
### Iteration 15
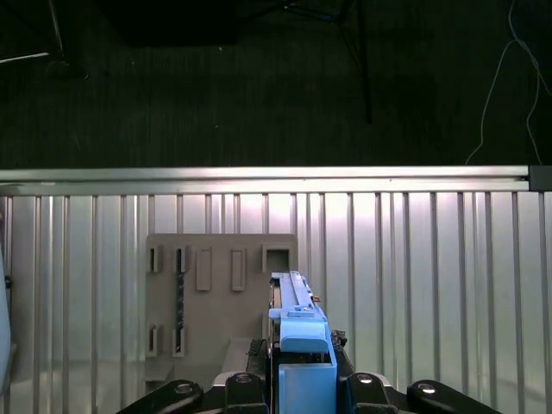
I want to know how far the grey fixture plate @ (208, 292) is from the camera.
46.1 cm

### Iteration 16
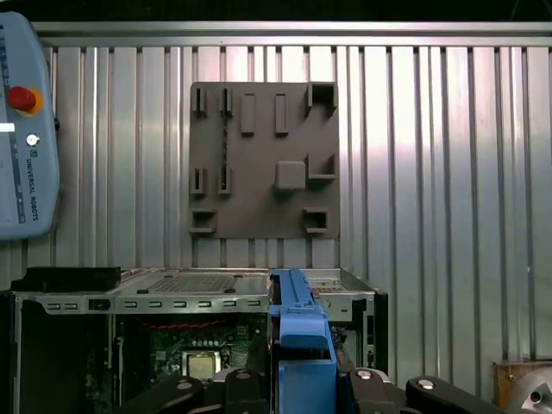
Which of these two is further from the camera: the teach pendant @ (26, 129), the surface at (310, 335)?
the teach pendant @ (26, 129)
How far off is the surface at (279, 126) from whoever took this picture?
46.3 cm
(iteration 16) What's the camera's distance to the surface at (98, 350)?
44.9 cm
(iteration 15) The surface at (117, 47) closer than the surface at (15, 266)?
no
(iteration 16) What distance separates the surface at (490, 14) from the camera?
132.4 cm
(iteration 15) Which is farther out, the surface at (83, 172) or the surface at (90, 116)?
the surface at (90, 116)
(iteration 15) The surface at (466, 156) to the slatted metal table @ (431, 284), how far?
101.7 cm
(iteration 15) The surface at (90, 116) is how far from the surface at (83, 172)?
95.9 cm
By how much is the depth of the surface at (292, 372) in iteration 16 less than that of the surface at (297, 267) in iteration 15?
34.1 cm
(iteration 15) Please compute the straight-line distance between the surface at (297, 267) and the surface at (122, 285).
24.3 cm
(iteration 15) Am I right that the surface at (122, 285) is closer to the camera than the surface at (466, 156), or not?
yes
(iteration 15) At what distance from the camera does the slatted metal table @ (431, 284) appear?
47.8 cm
